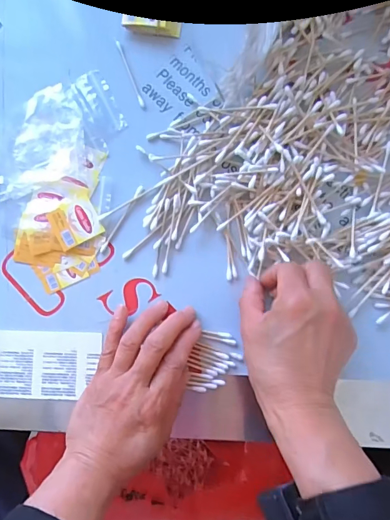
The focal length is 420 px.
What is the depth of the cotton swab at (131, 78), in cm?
40.2
